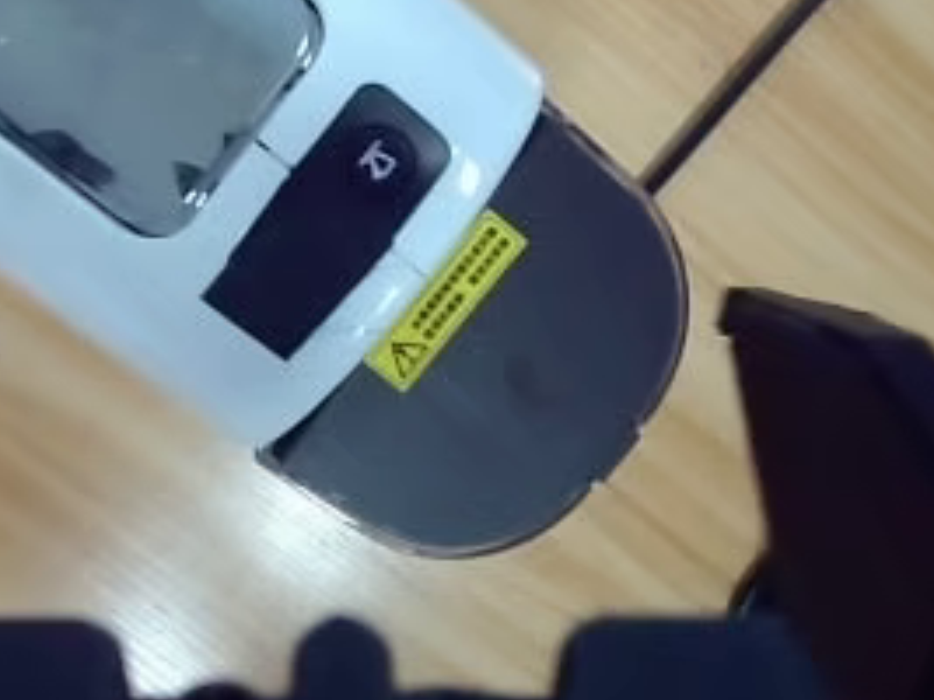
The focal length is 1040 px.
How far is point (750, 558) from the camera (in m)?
0.438
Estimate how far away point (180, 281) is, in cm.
18.4
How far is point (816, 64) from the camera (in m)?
0.408
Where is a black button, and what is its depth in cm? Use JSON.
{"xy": [341, 218], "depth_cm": 17.8}
